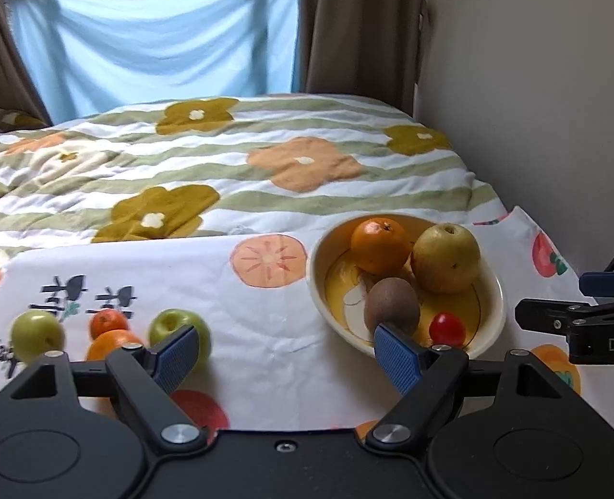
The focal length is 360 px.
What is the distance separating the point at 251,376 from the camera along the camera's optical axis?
278 mm

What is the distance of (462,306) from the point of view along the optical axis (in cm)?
33.5

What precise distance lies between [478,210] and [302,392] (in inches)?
26.55

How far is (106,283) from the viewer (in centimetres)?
33.8

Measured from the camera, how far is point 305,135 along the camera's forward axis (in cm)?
102.6

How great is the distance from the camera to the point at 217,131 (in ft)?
3.385

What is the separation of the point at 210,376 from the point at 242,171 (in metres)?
0.659

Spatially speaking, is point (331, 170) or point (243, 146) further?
point (243, 146)

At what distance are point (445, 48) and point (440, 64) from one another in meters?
0.073

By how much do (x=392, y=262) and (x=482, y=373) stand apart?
10.08 inches

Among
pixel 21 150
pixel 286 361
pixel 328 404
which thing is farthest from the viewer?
pixel 21 150

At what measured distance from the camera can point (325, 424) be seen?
0.251m

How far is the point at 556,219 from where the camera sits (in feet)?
2.671

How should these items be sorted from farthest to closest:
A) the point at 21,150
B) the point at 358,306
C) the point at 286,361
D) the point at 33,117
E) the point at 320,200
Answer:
the point at 33,117
the point at 21,150
the point at 320,200
the point at 358,306
the point at 286,361

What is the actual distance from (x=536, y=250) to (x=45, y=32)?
6.041 feet

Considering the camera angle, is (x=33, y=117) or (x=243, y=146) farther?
(x=33, y=117)

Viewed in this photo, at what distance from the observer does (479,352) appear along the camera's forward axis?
0.264 m

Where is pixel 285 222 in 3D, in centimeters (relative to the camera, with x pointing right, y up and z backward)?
(-4.3, 5.5, -72.0)

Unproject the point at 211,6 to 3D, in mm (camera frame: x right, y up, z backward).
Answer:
(-387, 1028, -1219)

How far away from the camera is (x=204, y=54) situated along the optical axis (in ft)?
4.428

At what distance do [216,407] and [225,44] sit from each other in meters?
1.518

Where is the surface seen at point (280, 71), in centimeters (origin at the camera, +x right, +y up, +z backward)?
(-11.4, 81.1, -149.3)
